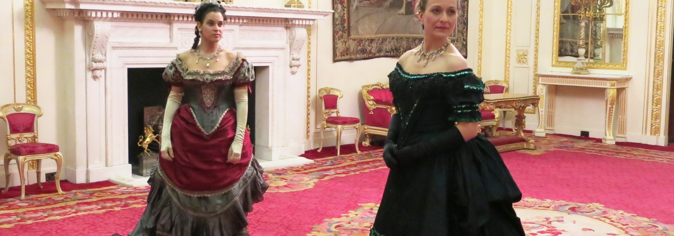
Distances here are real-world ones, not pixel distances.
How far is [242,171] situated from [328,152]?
4.46m

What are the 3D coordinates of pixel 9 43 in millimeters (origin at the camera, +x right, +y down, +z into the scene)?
(-2692, -614, 6098)

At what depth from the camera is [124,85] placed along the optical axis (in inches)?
260

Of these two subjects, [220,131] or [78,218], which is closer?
[220,131]

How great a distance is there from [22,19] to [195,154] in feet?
9.92

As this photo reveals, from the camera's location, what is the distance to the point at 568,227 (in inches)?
199

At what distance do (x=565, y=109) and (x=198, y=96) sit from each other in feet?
24.0

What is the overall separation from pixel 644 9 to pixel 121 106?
21.3 ft

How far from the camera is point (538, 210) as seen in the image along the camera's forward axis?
5598 millimetres

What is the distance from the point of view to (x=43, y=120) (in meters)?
6.38

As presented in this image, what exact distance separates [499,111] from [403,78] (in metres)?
8.16

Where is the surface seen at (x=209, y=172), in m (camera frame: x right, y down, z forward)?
(-0.68, 0.29, 3.97)

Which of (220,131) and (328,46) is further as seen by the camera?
(328,46)

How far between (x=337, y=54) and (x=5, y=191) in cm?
404

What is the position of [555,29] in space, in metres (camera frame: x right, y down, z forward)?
(3.00, -1.21, 10.16)

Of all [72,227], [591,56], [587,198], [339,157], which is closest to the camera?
[72,227]

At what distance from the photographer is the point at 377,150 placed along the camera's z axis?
862cm

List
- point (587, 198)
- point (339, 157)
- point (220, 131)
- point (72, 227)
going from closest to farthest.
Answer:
point (220, 131)
point (72, 227)
point (587, 198)
point (339, 157)

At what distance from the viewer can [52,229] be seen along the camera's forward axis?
4.86 metres

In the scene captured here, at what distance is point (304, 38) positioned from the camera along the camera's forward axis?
7879 millimetres

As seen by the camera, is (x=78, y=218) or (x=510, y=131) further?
(x=510, y=131)

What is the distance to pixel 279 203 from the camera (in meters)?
5.70

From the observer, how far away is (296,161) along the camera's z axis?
25.0 feet
